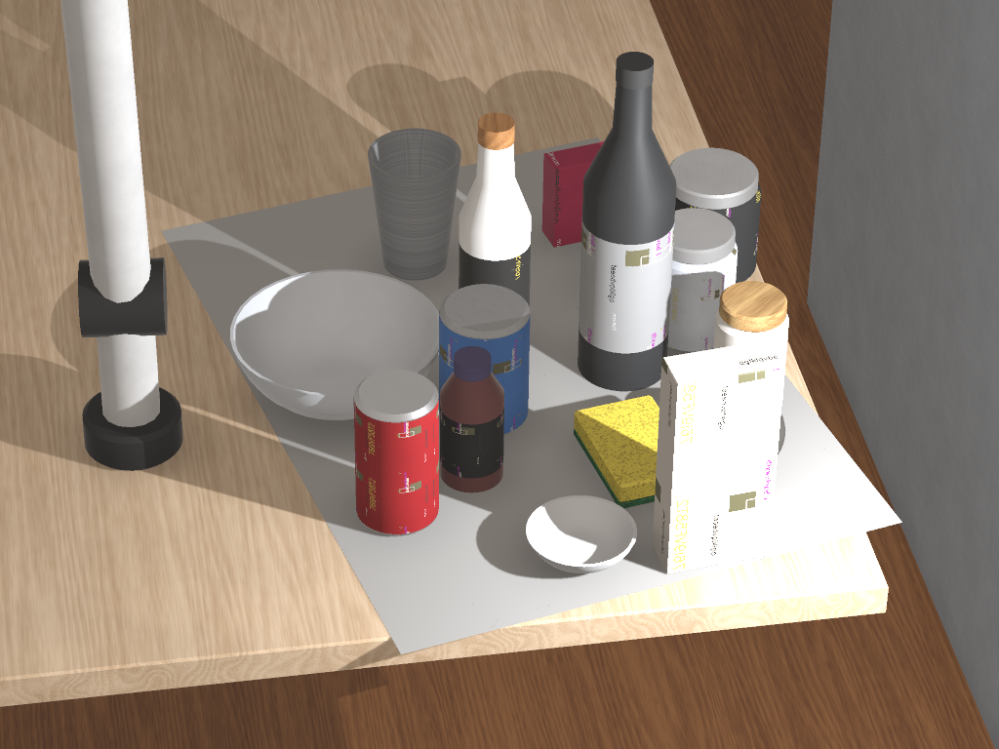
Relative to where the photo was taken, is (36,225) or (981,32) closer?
(36,225)

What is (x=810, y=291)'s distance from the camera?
404.2 cm

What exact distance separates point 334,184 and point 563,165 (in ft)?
0.80

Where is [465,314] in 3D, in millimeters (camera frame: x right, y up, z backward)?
(-27, 49, -2564)

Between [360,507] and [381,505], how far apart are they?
2.7 cm

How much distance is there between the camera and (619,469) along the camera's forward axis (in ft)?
8.34

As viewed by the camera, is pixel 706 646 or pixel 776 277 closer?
pixel 706 646

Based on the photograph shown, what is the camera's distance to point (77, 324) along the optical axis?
2734 mm

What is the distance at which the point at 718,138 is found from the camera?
14.346ft

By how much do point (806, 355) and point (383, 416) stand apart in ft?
5.28

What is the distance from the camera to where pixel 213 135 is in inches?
117.19

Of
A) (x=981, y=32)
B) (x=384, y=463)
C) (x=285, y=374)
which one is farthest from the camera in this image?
(x=981, y=32)

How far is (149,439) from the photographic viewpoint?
2556 millimetres

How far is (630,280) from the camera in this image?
2.60 metres

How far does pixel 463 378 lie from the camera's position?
2501mm

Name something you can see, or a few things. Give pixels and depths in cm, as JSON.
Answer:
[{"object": "bottle", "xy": [471, 423], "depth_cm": 251.3}, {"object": "sponge", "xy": [622, 447], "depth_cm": 256.6}]

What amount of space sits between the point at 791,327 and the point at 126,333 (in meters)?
1.66

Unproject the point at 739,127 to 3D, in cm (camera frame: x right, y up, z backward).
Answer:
(33.4, 34.3, -439.7)
